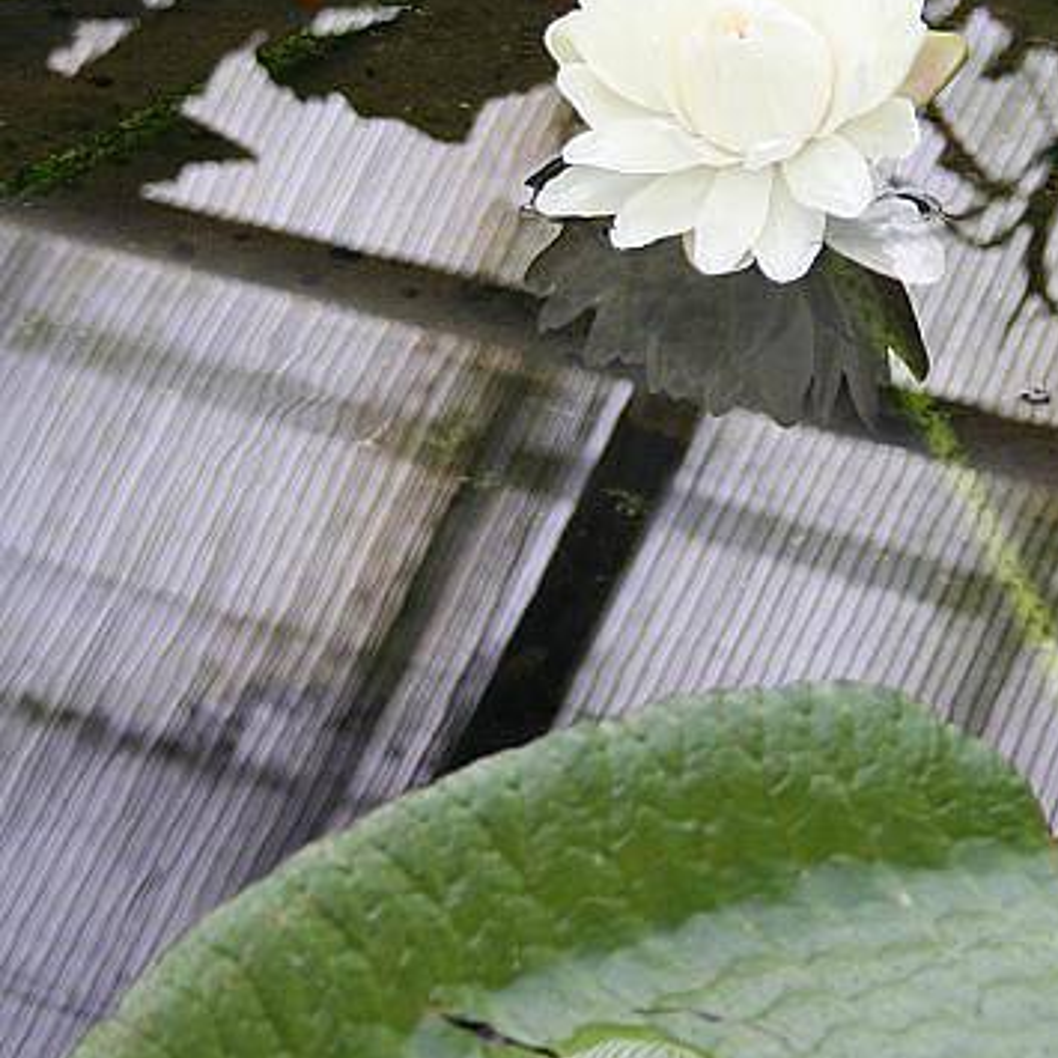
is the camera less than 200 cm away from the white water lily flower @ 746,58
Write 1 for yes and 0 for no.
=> 0
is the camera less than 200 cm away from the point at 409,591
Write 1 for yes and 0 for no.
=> 0
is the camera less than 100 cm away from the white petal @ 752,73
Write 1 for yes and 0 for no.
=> 0
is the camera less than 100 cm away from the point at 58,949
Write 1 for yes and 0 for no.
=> 0
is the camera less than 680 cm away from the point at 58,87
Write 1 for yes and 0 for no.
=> 1
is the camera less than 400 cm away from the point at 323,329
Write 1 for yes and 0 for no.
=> 1
